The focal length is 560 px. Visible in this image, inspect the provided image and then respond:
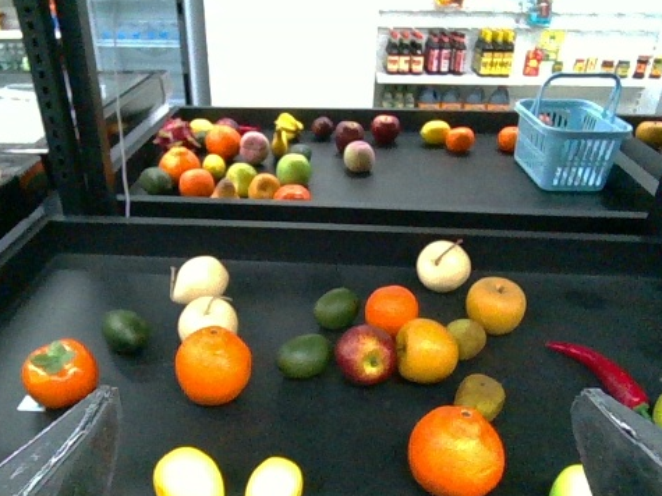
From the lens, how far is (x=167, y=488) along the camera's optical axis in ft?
1.732

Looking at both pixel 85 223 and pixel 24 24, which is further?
pixel 85 223

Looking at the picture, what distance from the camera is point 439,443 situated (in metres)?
0.564

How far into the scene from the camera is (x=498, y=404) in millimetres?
671

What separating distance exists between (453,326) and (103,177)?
2.263 ft

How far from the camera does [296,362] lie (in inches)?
28.97

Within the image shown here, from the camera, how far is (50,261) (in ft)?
3.318

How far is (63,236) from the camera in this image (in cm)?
102.3

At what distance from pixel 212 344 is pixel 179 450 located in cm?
14.5

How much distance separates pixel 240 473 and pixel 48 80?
70.6 centimetres

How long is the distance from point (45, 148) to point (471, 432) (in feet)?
3.141

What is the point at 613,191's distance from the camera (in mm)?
1458

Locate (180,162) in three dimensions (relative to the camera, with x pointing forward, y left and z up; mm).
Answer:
(1357, 370, 209)

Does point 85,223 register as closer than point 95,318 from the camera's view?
No

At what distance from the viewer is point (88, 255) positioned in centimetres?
103.9

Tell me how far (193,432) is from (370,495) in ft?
0.741

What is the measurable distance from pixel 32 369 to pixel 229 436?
0.257 m

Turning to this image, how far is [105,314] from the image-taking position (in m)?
0.870

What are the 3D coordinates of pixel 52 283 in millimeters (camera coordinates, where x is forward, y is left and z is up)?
(949, 493, -62)

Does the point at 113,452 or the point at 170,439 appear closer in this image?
the point at 113,452

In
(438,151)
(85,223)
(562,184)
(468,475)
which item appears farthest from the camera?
(438,151)

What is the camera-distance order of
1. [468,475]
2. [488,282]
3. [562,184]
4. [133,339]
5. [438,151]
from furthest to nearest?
[438,151] → [562,184] → [488,282] → [133,339] → [468,475]

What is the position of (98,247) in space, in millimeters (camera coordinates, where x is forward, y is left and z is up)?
(1034, 444, 1)
